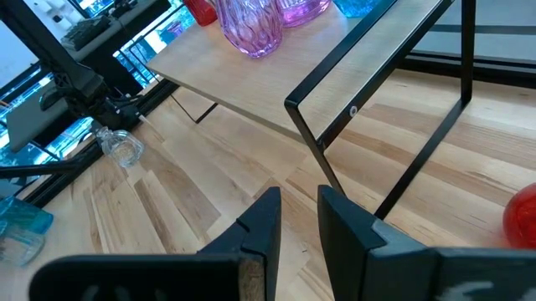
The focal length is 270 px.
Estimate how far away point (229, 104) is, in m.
0.248
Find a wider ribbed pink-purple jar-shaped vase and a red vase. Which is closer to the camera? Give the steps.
Wider ribbed pink-purple jar-shaped vase: at (249, 17), depth ≈ 24.0 cm
Red vase: at (520, 210), depth ≈ 19.5 cm
Depths: 19.5 < 24.0
Answer: red vase
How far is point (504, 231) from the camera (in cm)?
20.7
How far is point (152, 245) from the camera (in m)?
0.389
